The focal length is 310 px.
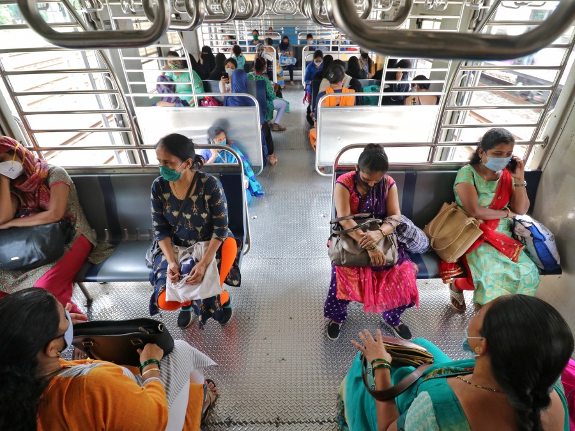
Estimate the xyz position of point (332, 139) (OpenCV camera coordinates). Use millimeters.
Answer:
(659, -1118, 4583)

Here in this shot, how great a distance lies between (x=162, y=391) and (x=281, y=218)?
2853mm

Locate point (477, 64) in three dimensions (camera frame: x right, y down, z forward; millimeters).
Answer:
(1918, -1524, 3169)

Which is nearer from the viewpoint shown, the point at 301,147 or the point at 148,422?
the point at 148,422

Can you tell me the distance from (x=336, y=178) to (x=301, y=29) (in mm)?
15133

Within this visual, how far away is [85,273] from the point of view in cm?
250

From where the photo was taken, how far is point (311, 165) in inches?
216

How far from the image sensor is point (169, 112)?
4575 mm

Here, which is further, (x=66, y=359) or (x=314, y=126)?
(x=314, y=126)

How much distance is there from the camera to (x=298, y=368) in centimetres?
238

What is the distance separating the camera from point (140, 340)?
152 cm

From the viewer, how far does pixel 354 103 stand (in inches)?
216

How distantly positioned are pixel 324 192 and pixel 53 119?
20.3 feet

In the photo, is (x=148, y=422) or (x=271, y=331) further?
(x=271, y=331)

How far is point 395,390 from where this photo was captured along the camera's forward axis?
133 centimetres

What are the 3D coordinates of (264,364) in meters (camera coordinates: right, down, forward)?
(-0.18, 1.15, 2.41)

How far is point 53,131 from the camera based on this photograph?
9.00ft

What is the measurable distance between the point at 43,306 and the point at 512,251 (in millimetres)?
3011

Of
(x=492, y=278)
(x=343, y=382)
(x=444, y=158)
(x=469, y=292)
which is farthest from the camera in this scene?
(x=444, y=158)

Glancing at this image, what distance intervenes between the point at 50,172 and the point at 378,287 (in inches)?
110

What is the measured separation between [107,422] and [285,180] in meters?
4.19

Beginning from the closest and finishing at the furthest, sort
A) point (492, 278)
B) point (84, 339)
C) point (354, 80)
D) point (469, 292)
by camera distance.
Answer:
point (84, 339) → point (492, 278) → point (469, 292) → point (354, 80)

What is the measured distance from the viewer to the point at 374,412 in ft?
4.78
